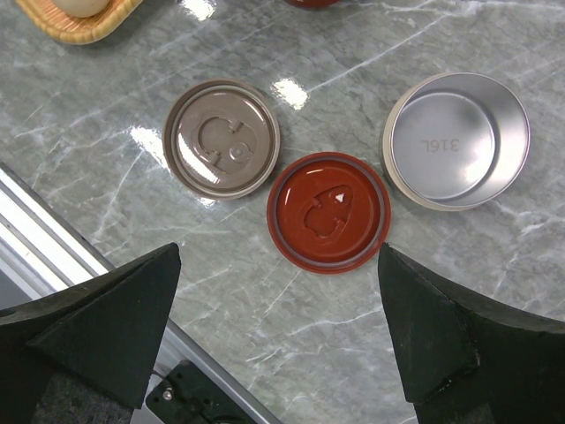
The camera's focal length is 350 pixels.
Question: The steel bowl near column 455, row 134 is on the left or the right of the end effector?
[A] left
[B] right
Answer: [B] right

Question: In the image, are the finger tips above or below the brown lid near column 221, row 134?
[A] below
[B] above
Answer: [A] below

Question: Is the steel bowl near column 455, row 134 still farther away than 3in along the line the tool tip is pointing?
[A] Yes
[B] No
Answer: [A] Yes

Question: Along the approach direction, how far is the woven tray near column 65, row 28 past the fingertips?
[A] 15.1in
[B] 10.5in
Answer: [B] 10.5in

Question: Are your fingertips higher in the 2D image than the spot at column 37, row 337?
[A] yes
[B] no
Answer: [A] yes

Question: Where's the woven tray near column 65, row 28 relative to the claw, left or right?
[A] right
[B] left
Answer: [B] left

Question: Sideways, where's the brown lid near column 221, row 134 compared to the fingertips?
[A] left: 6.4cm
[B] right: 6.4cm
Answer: [A] left: 6.4cm

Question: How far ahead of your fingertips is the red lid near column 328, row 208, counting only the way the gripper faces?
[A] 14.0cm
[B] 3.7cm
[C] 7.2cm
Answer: [A] 14.0cm

